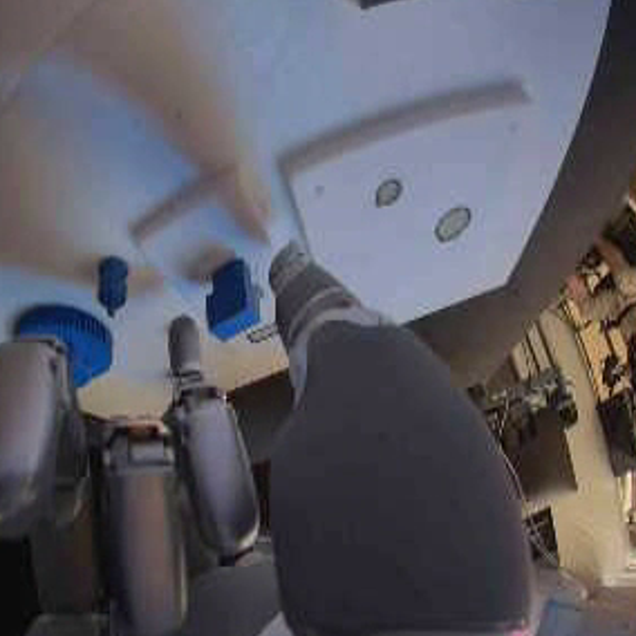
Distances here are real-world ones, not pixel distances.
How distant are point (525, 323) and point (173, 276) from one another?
41.9 cm

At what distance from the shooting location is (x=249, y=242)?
0.136 meters

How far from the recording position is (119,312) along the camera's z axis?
0.473 ft

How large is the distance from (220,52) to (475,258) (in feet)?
0.611

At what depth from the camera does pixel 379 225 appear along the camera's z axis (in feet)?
0.492

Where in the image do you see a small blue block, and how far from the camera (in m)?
(234, 298), 0.129 m

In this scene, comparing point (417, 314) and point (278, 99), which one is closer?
point (278, 99)

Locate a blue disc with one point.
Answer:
(66, 334)

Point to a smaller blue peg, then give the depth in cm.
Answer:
(110, 283), 11.4 cm

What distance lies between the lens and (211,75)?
85mm

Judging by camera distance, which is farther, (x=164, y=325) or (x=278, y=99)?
(x=164, y=325)

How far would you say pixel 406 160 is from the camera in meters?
0.123

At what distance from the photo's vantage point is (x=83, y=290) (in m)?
0.123

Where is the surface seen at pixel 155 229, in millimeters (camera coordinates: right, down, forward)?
(-65, -31, 111)

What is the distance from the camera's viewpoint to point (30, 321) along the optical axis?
11.1cm

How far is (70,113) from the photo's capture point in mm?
69

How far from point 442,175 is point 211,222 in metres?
0.105

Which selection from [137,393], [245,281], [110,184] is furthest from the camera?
[137,393]

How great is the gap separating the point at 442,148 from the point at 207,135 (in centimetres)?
9.5

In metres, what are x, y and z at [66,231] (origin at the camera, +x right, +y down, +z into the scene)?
(-0.103, -0.034, 0.098)
